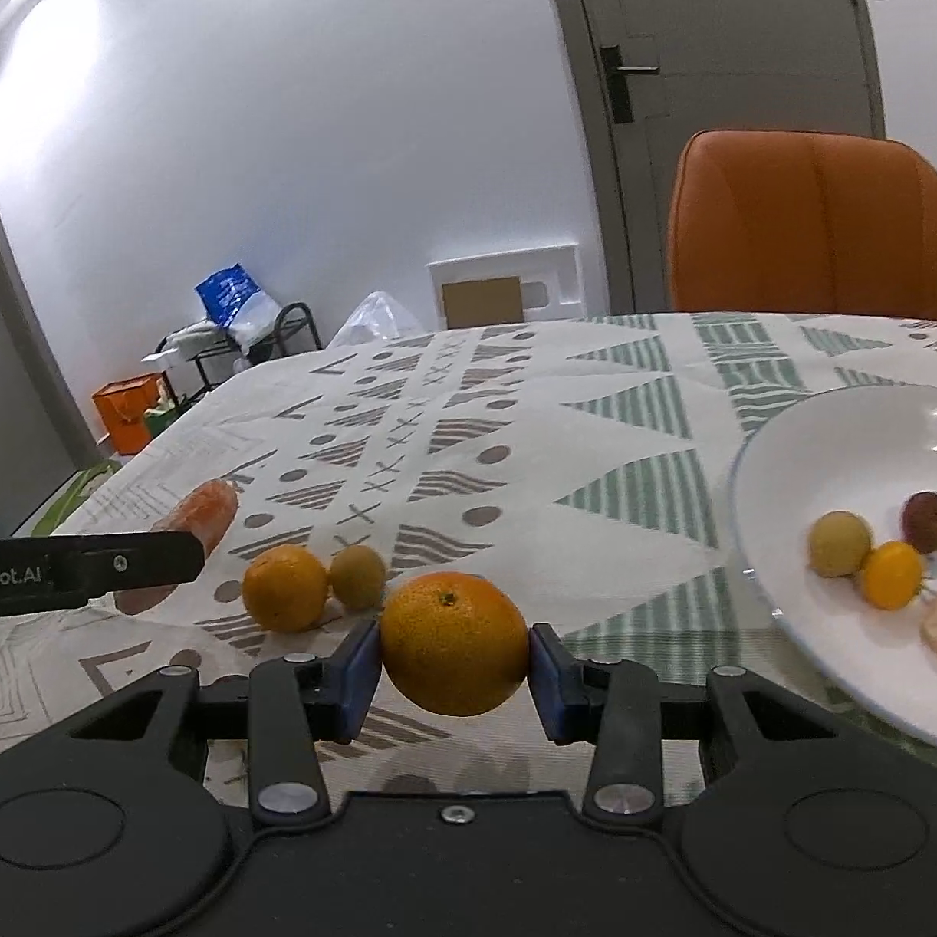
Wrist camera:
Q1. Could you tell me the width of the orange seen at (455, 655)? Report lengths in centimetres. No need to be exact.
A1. Around 3 centimetres, I'd say.

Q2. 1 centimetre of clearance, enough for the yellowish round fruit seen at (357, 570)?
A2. no

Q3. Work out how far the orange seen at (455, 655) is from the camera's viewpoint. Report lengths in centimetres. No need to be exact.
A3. Approximately 12 centimetres.

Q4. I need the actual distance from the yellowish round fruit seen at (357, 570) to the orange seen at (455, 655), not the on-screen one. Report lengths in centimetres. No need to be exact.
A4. That's roughly 13 centimetres.

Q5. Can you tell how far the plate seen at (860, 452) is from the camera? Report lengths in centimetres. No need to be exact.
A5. That's 22 centimetres.

